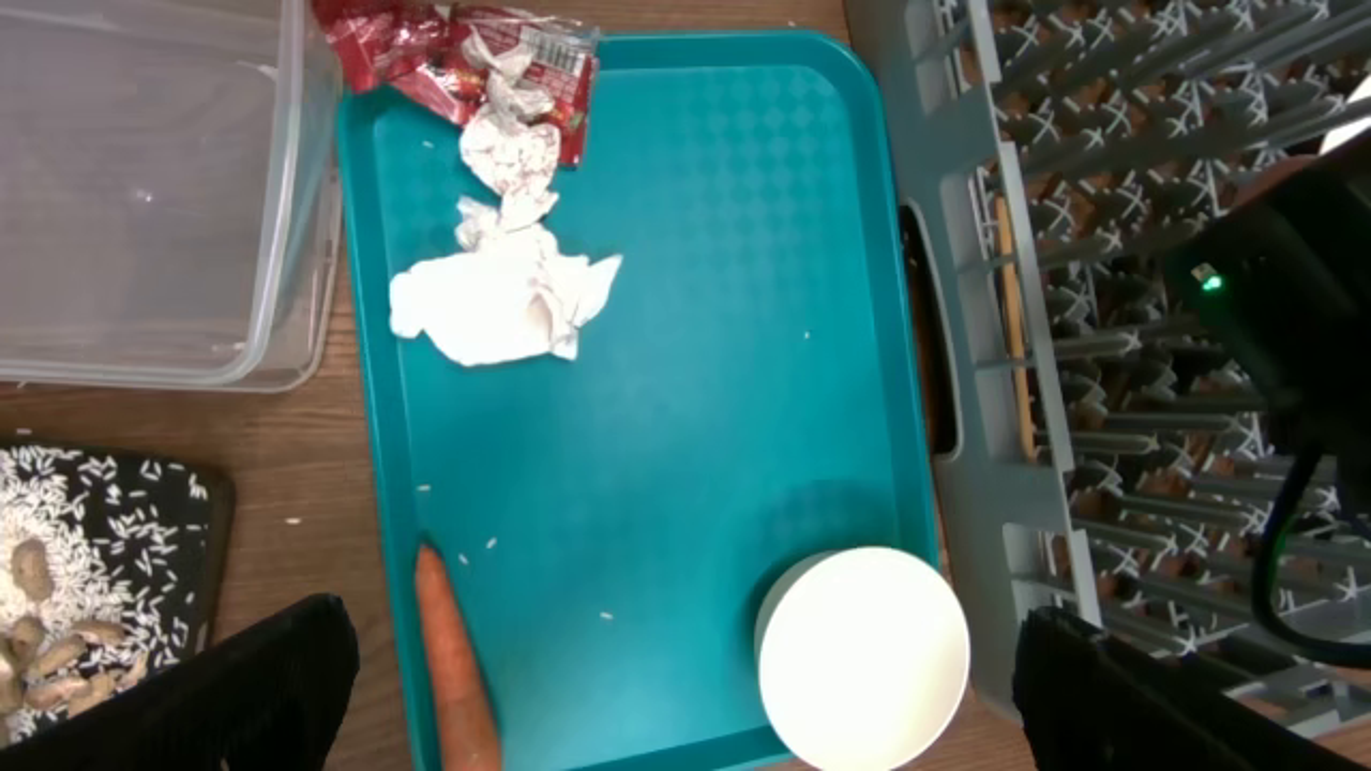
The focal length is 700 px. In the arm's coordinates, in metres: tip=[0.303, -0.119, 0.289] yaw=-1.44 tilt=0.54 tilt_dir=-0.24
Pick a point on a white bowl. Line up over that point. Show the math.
White bowl: at (864, 641)
Where the gripper would land: (573, 471)
Gap right in the picture ≈ 0.149 m
Gap up in the picture ≈ -0.087 m
Picture right, in the arm's axes = (cos(yaw), sin(yaw)) = (cos(-1.44), sin(-1.44)) = (0.130, -0.991)
Picture up, in the arm's axes = (-sin(yaw), cos(yaw)) = (0.991, 0.130)
Move = gap right × picture right + gap up × picture up = 0.149 × (0.130, -0.991) + (-0.087) × (0.991, 0.130) = (-0.067, -0.159) m
Target = tip + move = (0.303, -0.119) + (-0.067, -0.159) = (0.236, -0.278) m
Distance to move = √((-0.067)² + (-0.159)²) = 0.173 m
Lined up to begin with (within 0.02 m)? 0.173 ≥ 0.02, so no
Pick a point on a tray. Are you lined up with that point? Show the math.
Tray: at (622, 480)
Where the gripper would land: (573, 471)
Gap right in the picture ≈ 0.027 m
Gap up in the picture ≈ -0.006 m
Picture right, in the arm's axes = (cos(yaw), sin(yaw)) = (cos(-1.44), sin(-1.44)) = (0.130, -0.991)
Picture up, in the arm's axes = (-sin(yaw), cos(yaw)) = (0.991, 0.130)
Move = gap right × picture right + gap up × picture up = 0.027 × (0.130, -0.991) + (-0.006) × (0.991, 0.130) = (-0.002, -0.028) m
Target = tip + move = (0.303, -0.119) + (-0.002, -0.028) = (0.301, -0.147) m
Distance to move = √((-0.002)² + (-0.028)²) = 0.028 m
Lined up (within 0.02 m)? 0.028 ≥ 0.02, so no
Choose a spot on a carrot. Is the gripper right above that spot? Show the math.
Carrot: at (459, 667)
Where the gripper would land: (573, 471)
Gap right in the picture ≈ -0.057 m
Gap up in the picture ≈ -0.097 m
Picture right, in the arm's axes = (cos(yaw), sin(yaw)) = (cos(-1.44), sin(-1.44)) = (0.130, -0.991)
Picture up, in the arm's axes = (-sin(yaw), cos(yaw)) = (0.991, 0.130)
Move = gap right × picture right + gap up × picture up = -0.057 × (0.130, -0.991) + (-0.097) × (0.991, 0.130) = (-0.104, 0.044) m
Target = tip + move = (0.303, -0.119) + (-0.104, 0.044) = (0.199, -0.075) m
Distance to move = √((-0.104)² + 0.044²) = 0.113 m
Lined up (within 0.02 m)? 0.113 ≥ 0.02, so no
